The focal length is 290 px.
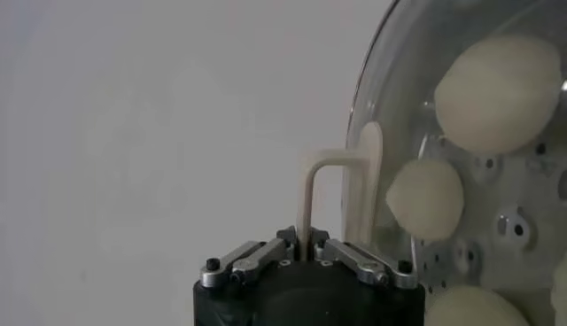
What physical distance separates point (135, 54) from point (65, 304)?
0.44 meters

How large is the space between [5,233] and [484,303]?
65.7 centimetres

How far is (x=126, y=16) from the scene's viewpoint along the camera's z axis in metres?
0.42

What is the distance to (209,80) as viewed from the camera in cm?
43.4

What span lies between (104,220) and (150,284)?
5.30 inches

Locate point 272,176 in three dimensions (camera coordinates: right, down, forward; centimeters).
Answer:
(-2.0, 2.0, 47.1)

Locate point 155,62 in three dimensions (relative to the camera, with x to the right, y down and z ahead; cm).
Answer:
(-19.1, -15.0, 42.8)

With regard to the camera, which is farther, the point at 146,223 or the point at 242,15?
the point at 146,223

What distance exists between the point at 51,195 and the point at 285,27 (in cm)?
45.5

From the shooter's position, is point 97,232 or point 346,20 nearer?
point 346,20

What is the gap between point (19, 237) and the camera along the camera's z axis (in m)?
0.48

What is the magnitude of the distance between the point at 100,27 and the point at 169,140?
18.8 centimetres

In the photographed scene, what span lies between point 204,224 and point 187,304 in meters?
0.15

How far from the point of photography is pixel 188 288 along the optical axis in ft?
1.65

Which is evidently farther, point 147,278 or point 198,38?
point 147,278

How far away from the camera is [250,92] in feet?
1.45

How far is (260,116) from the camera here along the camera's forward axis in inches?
17.73

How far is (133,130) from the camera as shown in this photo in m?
0.45

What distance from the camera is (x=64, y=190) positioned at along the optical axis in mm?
465

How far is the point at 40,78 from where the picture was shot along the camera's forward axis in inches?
17.01

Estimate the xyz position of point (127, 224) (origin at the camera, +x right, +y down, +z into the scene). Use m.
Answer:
(-0.260, 0.099, 0.477)
